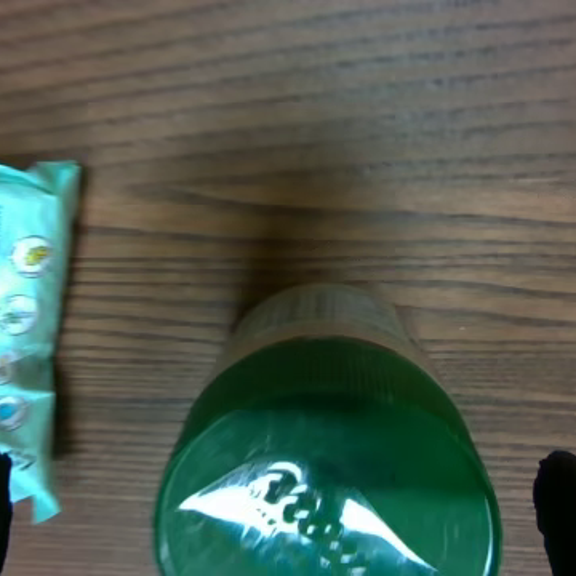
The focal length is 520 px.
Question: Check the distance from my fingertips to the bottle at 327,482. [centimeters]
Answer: 0.9 centimeters

